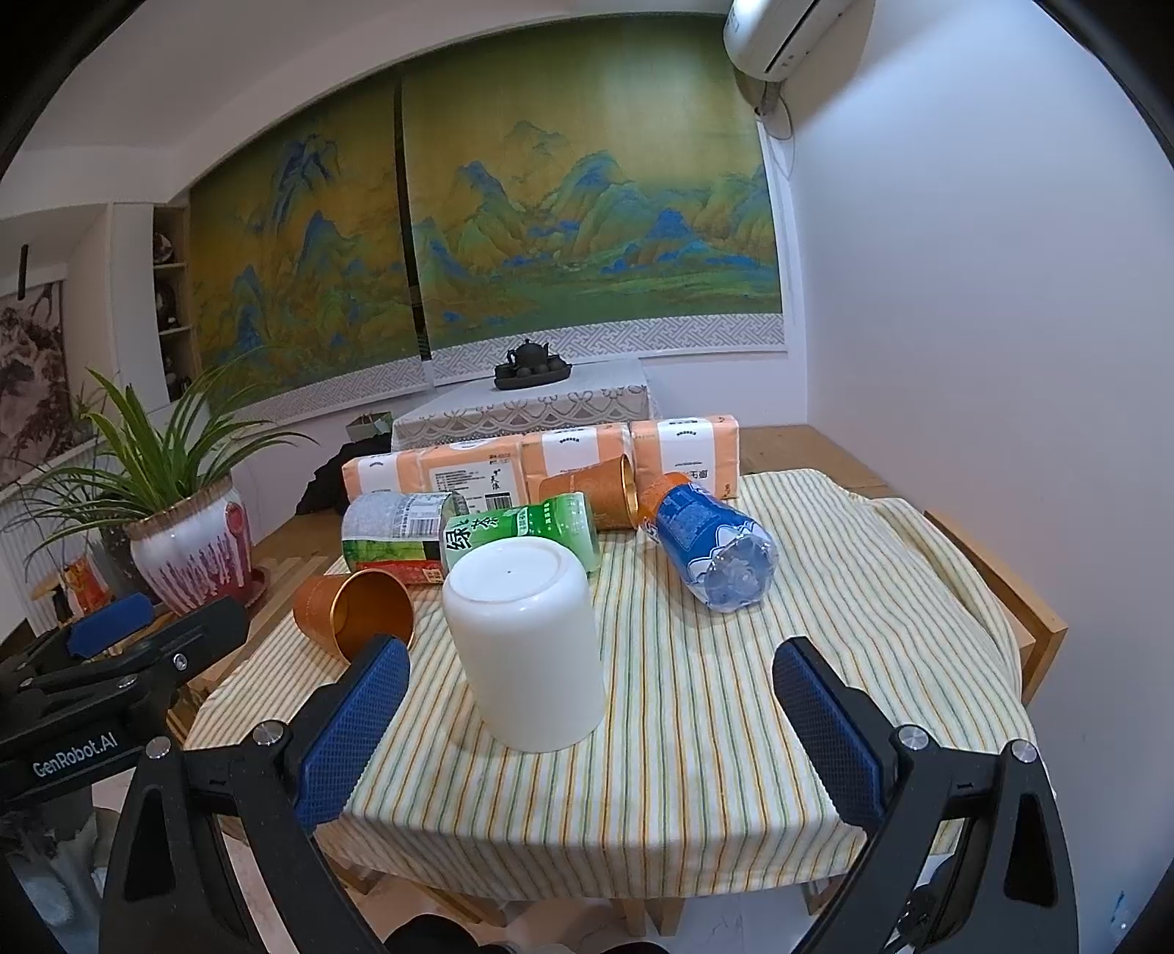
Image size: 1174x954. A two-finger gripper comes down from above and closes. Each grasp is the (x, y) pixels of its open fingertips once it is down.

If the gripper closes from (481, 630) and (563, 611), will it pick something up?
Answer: No

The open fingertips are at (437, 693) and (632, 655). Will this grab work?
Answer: No

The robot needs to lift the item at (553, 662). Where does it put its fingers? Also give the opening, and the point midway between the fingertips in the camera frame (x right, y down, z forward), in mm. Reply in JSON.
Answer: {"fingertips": [[437, 643], [608, 602]], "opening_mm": 90, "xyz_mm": [-33, 58, 221]}

